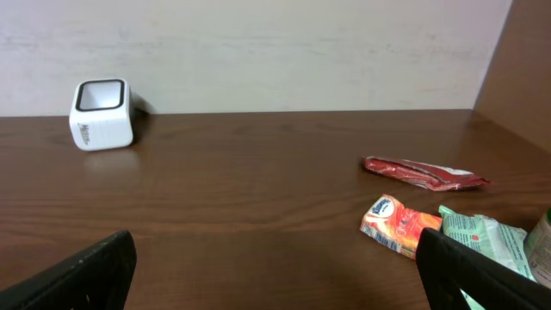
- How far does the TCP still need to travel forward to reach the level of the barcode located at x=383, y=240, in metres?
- Approximately 0.169 m
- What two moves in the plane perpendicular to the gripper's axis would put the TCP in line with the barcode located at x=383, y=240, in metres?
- Right 0.121 m; down 0.143 m
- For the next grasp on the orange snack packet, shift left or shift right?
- Right
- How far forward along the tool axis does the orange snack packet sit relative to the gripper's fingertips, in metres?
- Approximately 0.176 m
